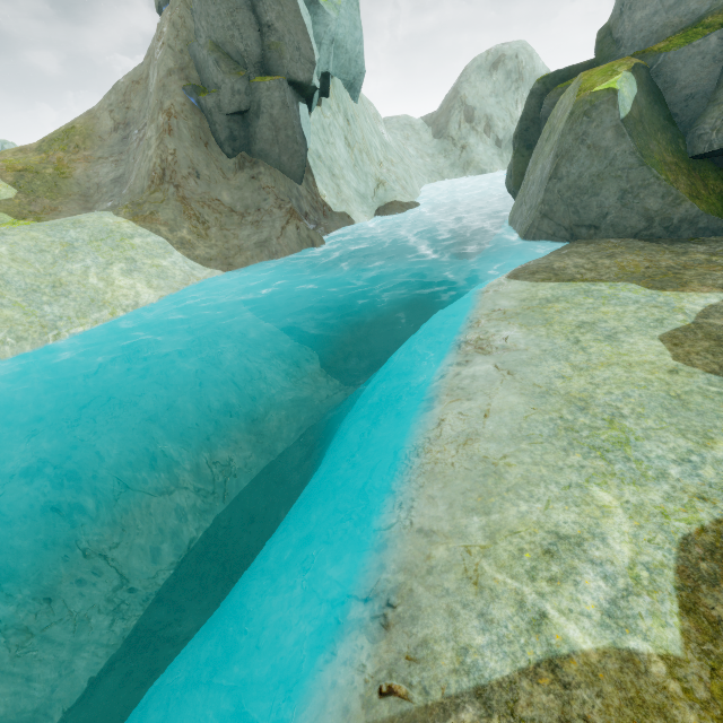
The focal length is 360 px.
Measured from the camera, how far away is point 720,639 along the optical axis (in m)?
3.12

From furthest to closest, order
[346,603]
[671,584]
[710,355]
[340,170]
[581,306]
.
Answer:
[340,170] → [581,306] → [710,355] → [346,603] → [671,584]

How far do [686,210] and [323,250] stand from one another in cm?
1557

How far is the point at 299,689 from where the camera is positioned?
379cm

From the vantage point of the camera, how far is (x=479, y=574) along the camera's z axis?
3.95 meters

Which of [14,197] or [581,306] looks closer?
[581,306]

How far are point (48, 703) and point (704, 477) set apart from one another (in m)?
13.9

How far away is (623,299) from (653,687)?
8650mm

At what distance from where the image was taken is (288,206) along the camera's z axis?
66.6 ft

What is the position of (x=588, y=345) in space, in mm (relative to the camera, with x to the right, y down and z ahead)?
(4746, -343, 7574)

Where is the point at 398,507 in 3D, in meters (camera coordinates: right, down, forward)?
(0.53, 2.11, 5.20)

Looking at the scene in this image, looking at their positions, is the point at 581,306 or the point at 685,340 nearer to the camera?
the point at 685,340

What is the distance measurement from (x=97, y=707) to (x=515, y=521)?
10.9 m

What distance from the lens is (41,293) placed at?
13641 mm

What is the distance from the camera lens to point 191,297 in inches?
639

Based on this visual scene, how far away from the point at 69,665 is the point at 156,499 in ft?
13.9

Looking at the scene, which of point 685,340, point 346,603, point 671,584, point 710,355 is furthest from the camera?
point 685,340

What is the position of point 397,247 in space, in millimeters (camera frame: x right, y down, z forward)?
(2439, -7783, 24781)

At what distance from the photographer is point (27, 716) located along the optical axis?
27.2 feet

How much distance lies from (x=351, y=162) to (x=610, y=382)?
25.5 meters

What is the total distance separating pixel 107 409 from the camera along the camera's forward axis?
12078 millimetres

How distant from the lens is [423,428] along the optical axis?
6.51 metres

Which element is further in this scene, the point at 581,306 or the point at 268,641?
the point at 581,306
